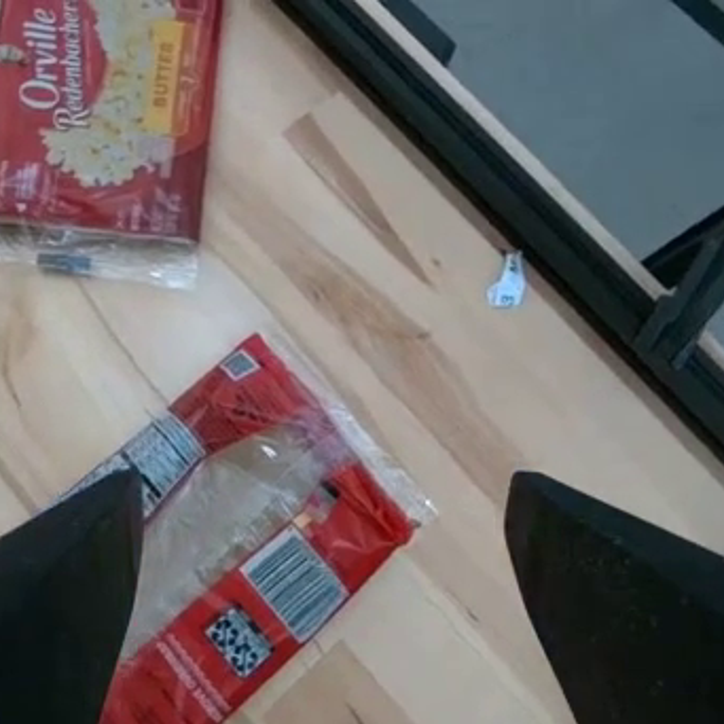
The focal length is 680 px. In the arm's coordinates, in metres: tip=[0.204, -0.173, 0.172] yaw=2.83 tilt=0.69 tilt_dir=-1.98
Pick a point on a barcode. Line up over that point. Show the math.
Barcode: pixel (301, 589)
Where the gripper would land: (254, 571)
Error right in the image ≈ 0.018 m
Error up in the image ≈ -0.007 m
Image right, in the arm's axes = (cos(yaw), sin(yaw)) = (cos(2.83), sin(2.83)) = (-0.952, 0.307)
Image up, in the arm's axes = (-sin(yaw), cos(yaw)) = (-0.307, -0.952)
Move = error right × image right + error up × image up = 0.018 × (-0.952, 0.307) + (-0.007) × (-0.307, -0.952) = (-0.015, 0.012) m
Target = tip + move = (0.204, -0.173) + (-0.015, 0.012) = (0.189, -0.161) m
Length of the move = √((-0.015)² + 0.012²) = 0.019 m
Lined up before moving (within 0.02 m)? 0.019 < 0.02, so yes
